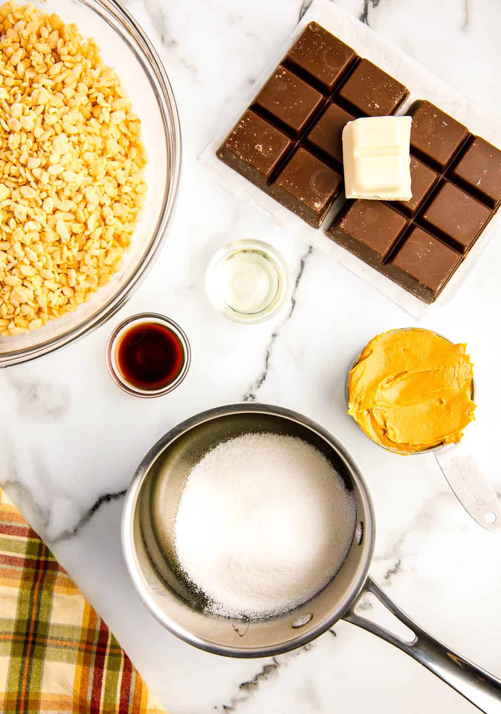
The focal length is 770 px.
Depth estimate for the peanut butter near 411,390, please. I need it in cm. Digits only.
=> 53.1
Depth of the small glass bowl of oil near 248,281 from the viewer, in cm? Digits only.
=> 57.2
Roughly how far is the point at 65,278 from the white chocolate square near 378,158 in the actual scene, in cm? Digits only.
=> 22.4
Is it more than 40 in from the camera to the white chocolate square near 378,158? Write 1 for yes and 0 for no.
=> 0
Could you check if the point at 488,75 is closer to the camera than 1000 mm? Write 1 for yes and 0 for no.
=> 1
